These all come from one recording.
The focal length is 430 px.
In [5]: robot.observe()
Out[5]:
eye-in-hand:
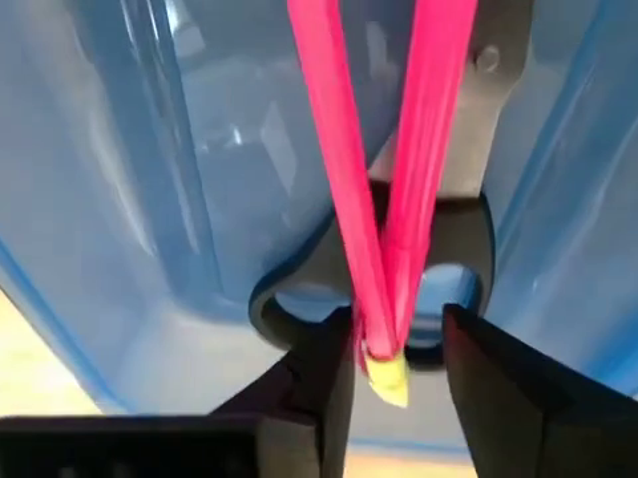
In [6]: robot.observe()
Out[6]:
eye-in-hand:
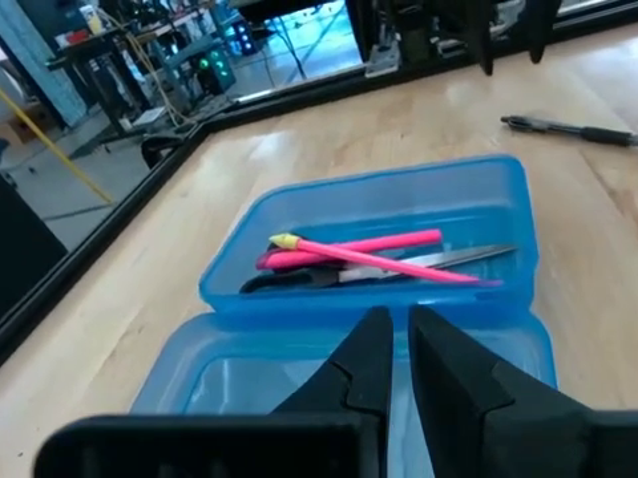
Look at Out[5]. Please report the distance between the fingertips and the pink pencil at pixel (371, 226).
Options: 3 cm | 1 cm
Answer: 3 cm
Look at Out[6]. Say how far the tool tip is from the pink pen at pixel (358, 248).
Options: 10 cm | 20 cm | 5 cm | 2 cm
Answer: 20 cm
